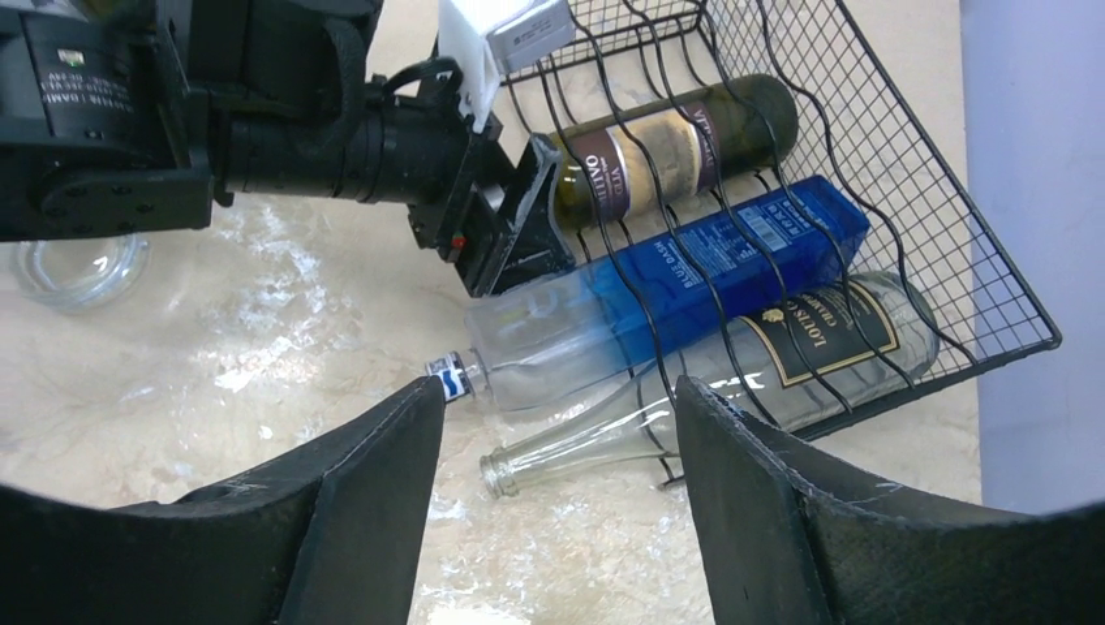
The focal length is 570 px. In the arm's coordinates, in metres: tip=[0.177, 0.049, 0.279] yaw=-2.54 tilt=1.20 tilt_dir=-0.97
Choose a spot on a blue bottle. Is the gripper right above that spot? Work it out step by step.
Blue bottle: pixel (562, 335)
Going straight down, the gripper lands at: (554, 501)
Offset right in the picture: about 0.004 m
Offset up in the picture: about 0.094 m
Picture right, in the arm's axes = (cos(yaw), sin(yaw)) = (cos(-2.54), sin(-2.54)) = (-0.824, -0.566)
Picture up, in the arm's axes = (-sin(yaw), cos(yaw)) = (0.566, -0.824)
Move = offset right * picture right + offset up * picture up = 0.004 * (-0.824, -0.566) + 0.094 * (0.566, -0.824) = (0.050, -0.080) m
New position = tip + move = (0.177, 0.049) + (0.050, -0.080) = (0.227, -0.031) m
Length of the move = sqrt(0.050^2 + (-0.080)^2) = 0.094 m
Lined up (within 0.02 m)? 0.094 >= 0.02, so no
